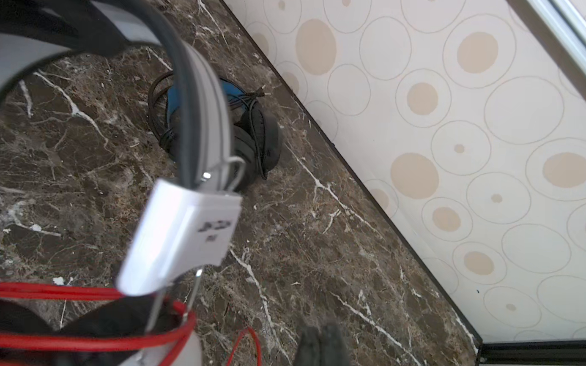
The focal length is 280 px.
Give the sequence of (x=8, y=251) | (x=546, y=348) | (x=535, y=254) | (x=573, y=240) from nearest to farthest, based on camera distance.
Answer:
(x=8, y=251), (x=573, y=240), (x=535, y=254), (x=546, y=348)

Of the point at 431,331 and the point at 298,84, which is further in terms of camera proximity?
the point at 298,84

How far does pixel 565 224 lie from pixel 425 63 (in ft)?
1.147

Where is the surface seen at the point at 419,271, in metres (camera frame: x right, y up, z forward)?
(0.284, -0.185, 0.613)

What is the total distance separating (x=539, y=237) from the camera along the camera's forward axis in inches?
18.64

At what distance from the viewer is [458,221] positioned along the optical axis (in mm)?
562

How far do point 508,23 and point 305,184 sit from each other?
0.404m

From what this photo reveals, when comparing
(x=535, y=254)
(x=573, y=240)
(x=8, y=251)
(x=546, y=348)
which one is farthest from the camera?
(x=546, y=348)

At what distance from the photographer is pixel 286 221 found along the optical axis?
0.509 m

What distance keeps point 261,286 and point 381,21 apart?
0.471 meters

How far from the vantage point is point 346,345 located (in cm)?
46.7

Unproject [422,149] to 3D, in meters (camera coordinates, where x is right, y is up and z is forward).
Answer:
(0.264, 0.064, 0.548)

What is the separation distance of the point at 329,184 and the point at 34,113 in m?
0.462

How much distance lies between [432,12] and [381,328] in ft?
1.694

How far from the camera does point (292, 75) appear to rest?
673mm

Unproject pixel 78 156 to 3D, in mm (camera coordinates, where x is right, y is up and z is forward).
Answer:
(-279, 33, 405)

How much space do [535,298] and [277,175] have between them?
0.562 m

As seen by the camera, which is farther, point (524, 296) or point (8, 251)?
point (524, 296)

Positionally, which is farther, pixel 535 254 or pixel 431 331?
pixel 431 331

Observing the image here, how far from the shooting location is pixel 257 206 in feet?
1.628

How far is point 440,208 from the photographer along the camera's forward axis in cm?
58.0

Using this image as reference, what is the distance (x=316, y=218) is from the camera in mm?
542

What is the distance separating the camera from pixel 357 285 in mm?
523
